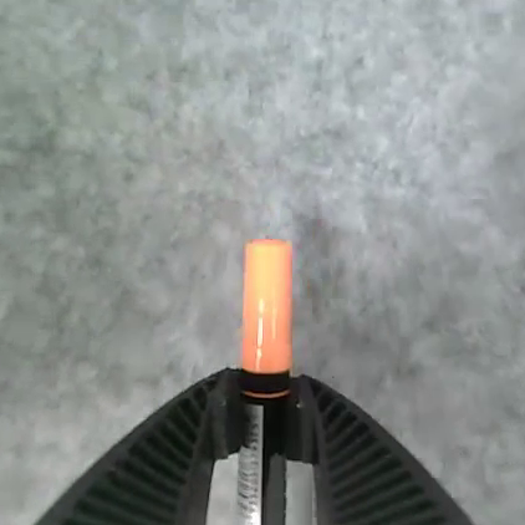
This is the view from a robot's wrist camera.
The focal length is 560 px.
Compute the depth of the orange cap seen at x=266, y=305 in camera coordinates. That's 11.2 centimeters.
